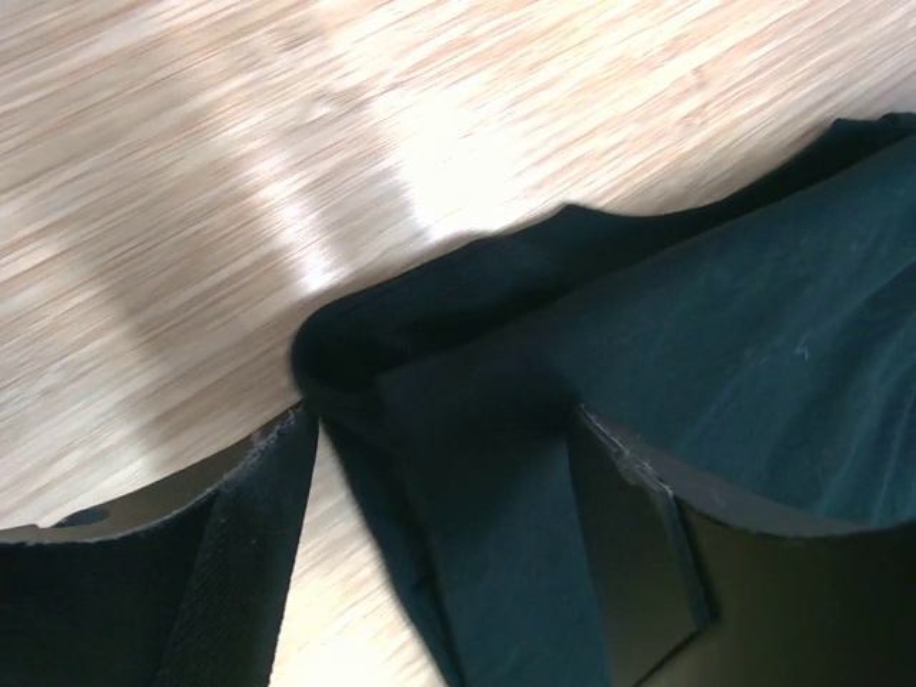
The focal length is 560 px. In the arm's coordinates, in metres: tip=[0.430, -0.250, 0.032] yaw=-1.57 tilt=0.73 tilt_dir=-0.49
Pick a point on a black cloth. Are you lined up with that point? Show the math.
Black cloth: at (739, 328)
Going straight down, the gripper lands at: (446, 415)
Offset right in the image ≈ 0.093 m
Offset up in the image ≈ 0.018 m
Image right, in the arm's axes = (cos(yaw), sin(yaw)) = (cos(-1.57), sin(-1.57)) = (0.001, -1.000)
Image up, in the arm's axes = (-sin(yaw), cos(yaw)) = (1.000, 0.001)
Move = offset right × image right + offset up × image up = 0.093 × (0.001, -1.000) + 0.018 × (1.000, 0.001) = (0.018, -0.093) m
New position = tip + move = (0.430, -0.250) + (0.018, -0.093) = (0.448, -0.343) m
Length of the move = √(0.018² + (-0.093)²) = 0.095 m
Lined up (within 0.02 m)? 0.095 ≥ 0.02, so no
